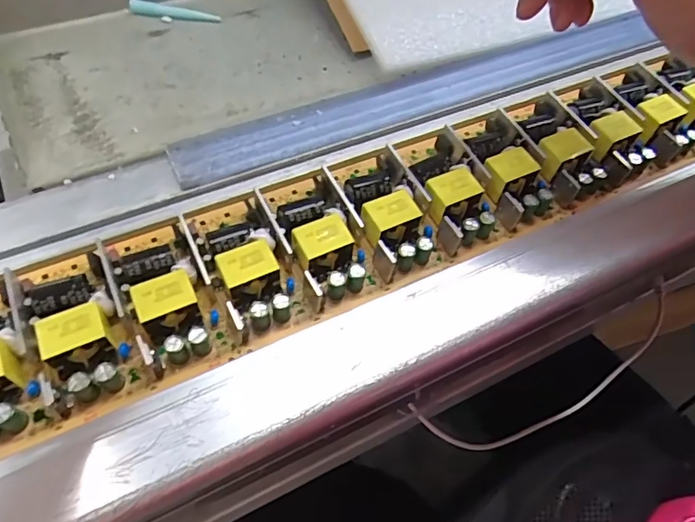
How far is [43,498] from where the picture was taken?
0.704ft

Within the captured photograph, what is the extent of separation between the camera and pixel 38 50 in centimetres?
36.4

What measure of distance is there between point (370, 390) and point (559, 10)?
21.7 centimetres

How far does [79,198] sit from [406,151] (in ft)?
0.67

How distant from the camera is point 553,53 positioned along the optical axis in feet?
1.31

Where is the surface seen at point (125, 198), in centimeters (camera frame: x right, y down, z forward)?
(-12.9, -3.6, 29.8)

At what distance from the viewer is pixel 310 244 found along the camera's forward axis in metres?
0.28

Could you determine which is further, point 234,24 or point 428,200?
point 234,24

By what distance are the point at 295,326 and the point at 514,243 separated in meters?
0.14

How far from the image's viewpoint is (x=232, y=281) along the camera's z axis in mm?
261

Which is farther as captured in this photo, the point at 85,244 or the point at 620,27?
the point at 620,27

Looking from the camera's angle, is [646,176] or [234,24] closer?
[646,176]

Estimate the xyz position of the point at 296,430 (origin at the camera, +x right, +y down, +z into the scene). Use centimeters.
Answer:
(-2.4, 7.9, 23.9)

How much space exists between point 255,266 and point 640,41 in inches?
14.84

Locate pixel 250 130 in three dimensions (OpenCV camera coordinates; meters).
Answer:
(-0.064, -0.085, 0.334)

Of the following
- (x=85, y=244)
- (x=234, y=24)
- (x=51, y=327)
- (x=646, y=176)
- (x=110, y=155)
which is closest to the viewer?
(x=51, y=327)

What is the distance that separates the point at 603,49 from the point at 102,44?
0.39 metres

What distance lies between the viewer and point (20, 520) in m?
0.21

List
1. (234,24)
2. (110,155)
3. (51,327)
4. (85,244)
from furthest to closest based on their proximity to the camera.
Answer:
(234,24), (110,155), (85,244), (51,327)

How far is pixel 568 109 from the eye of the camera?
14.06 inches

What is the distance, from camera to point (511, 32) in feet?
1.29

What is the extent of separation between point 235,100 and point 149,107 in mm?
56

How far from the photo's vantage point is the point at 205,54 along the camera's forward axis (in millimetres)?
370
